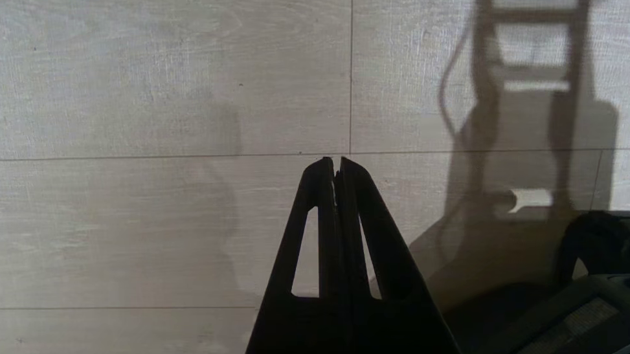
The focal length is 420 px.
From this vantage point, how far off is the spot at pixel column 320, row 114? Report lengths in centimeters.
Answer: 46.3 centimeters
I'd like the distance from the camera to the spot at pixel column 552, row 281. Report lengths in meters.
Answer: 0.524 meters
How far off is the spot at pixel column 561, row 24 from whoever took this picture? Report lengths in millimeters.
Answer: 444 millimeters
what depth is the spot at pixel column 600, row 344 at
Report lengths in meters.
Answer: 0.281 meters
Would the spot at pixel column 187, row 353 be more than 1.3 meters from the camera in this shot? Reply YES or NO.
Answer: NO
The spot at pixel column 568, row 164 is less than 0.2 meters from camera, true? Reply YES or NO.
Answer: NO
